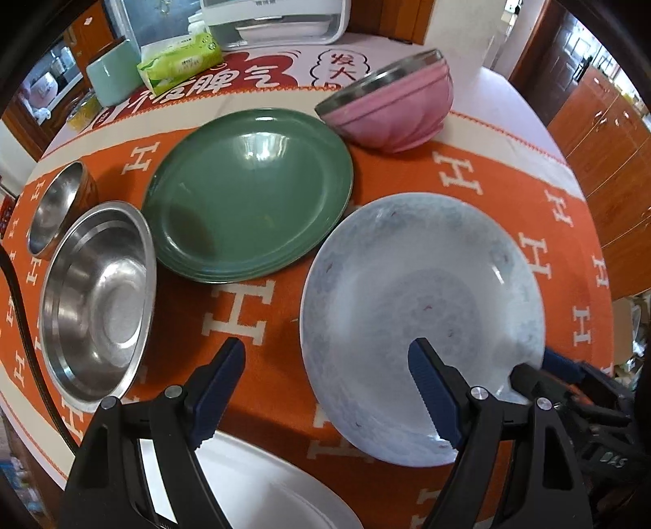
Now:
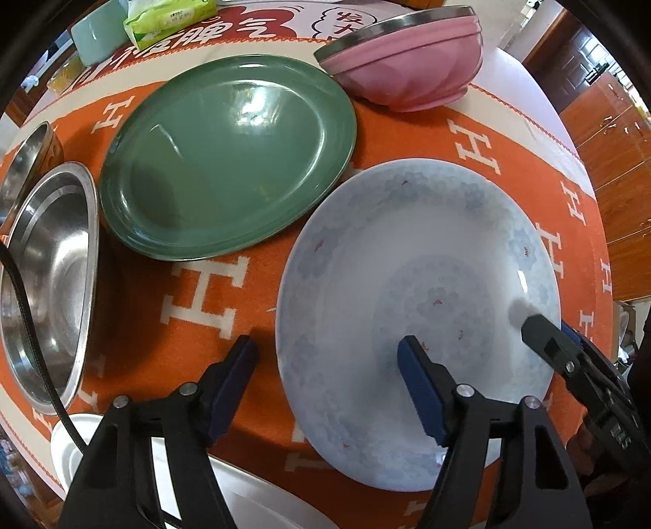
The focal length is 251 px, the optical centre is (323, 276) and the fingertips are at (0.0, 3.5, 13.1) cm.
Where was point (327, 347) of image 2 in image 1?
[339, 345]
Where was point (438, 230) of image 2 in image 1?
[424, 249]
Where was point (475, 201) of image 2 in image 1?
[455, 222]
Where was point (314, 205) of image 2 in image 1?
[324, 237]
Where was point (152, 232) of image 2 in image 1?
[192, 260]
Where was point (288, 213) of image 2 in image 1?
[304, 243]
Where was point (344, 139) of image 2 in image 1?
[344, 181]
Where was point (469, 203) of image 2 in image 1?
[449, 224]
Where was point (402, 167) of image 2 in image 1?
[390, 202]
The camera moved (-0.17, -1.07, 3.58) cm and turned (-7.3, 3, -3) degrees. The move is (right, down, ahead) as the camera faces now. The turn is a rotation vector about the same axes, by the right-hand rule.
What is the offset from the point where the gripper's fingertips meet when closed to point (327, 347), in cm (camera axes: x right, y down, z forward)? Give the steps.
Same point in image 1: (339, 345)
Lens distortion: small
Without the rotation = (339, 345) rotated by (7.3, -3, 3) degrees = (323, 312)
Parallax in y = 312 - 347 = -35 px
Pixels from centre = 312 - 276 = 36 px
Depth = (focal length * move down - pixels from centre * move ahead) / parallax = (251 * (-1.07) - 36 * 3.58) / (-35) = (-268.57 - 128.88) / (-35) = -397.45 / (-35) = 11.4 cm
Right of the camera = (x - centre x) * depth / focal length = (327 - 323) * 11.4 / 251 = 0.2 cm
Down from the camera = (y - centre y) * depth / focal length = (347 - 276) * 11.4 / 251 = 3.2 cm
From the fingertips = (right, down, depth) - fingertips = (0.2, 3.2, 11.4) - (0.0, 3.5, 13.1) = (0.2, -0.3, -1.7) cm
Is that point where the fingertips would close? yes
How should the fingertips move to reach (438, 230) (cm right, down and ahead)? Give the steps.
Same point in image 1: (424, 249)
Lens distortion: too large to triangulate
Depth: about 13.2 cm
Right of the camera: about 6.6 cm
Down from the camera: about -2.7 cm
From the fingertips = (right, down, depth) - fingertips = (6.6, -2.7, 13.2) - (0.0, 3.5, 13.1) = (6.6, -6.2, 0.1) cm
Is that point where the fingertips would close? no
